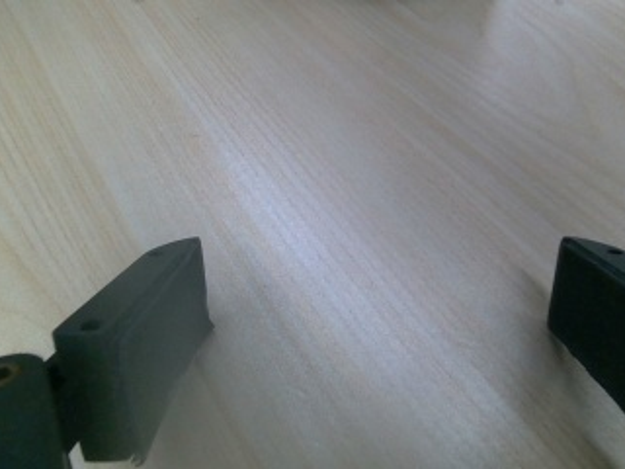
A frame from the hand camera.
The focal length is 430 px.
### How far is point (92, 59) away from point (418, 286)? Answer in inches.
5.2

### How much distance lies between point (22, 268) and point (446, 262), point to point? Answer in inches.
4.4

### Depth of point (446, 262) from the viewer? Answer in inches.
4.3

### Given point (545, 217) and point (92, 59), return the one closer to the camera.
point (545, 217)

